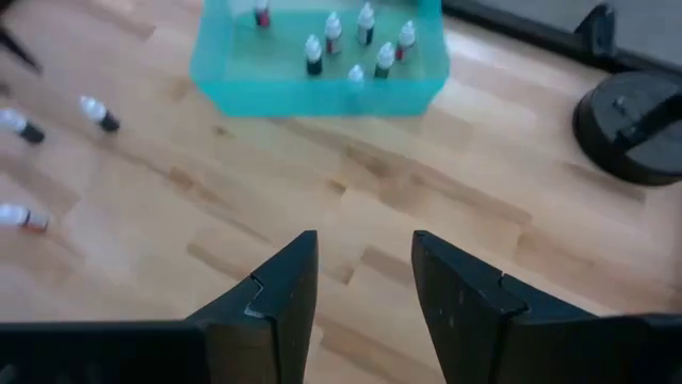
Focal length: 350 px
Weighing point column 100, row 64 against point column 198, row 361 for camera distance, the nearer is point column 198, row 361.
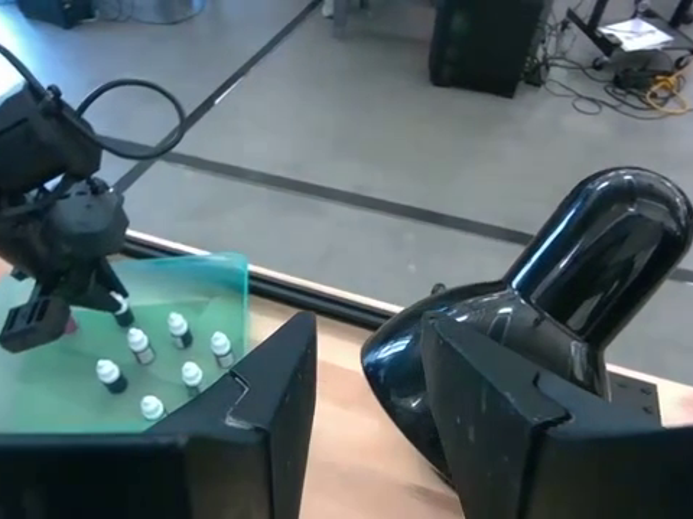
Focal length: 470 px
Weighing point column 254, row 33 against point column 127, row 193 for camera distance, the nearer is point column 127, row 193.
